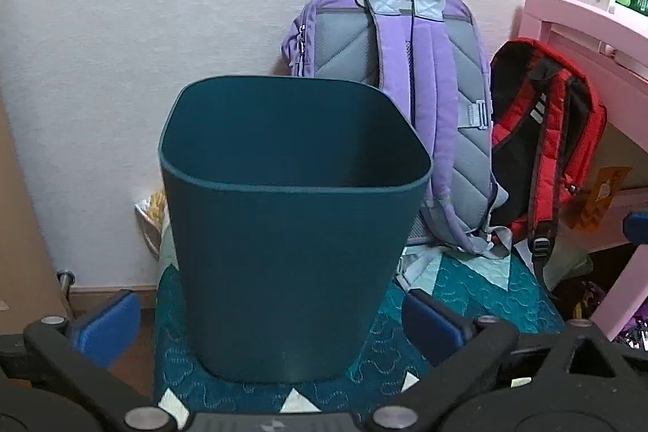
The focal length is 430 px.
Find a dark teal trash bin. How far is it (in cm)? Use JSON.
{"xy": [293, 281], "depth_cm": 34.2}
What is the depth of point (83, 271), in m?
0.916
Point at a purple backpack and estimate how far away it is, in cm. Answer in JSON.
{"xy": [396, 36], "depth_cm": 56.4}
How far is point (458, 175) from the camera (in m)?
0.621
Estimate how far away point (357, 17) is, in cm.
57.3
